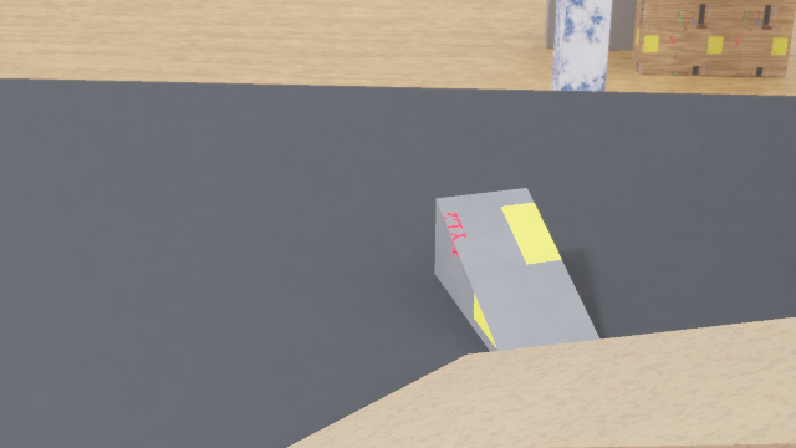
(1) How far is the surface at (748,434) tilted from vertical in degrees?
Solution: Around 62 degrees
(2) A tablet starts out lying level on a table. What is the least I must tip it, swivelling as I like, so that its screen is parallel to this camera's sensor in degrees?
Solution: Around 65 degrees
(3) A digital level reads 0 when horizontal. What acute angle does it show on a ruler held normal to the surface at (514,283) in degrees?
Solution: Around 68 degrees
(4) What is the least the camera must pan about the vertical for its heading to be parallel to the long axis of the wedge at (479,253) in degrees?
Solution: Around 17 degrees
